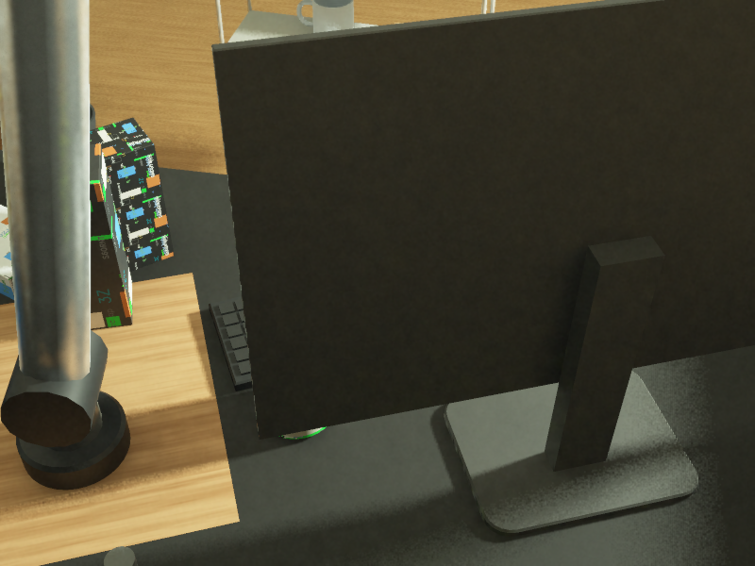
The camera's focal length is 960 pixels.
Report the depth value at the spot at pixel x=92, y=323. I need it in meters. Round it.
1.07 m
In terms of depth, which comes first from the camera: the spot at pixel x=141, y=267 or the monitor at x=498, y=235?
The monitor at x=498, y=235
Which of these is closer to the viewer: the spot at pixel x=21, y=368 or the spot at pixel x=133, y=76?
The spot at pixel x=21, y=368
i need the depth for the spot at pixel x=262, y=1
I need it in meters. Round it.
3.46 m
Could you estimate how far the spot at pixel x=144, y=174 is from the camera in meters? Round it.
1.08 m
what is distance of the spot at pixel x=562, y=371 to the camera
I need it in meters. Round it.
0.86 m
